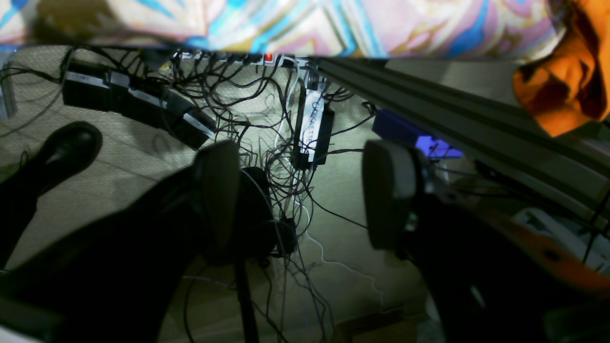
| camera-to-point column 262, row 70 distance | 78.2 centimeters |
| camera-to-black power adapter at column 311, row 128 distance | 87.7 centimeters |
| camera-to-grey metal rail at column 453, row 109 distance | 33.5 centimeters |
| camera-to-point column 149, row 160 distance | 79.0 centimeters |
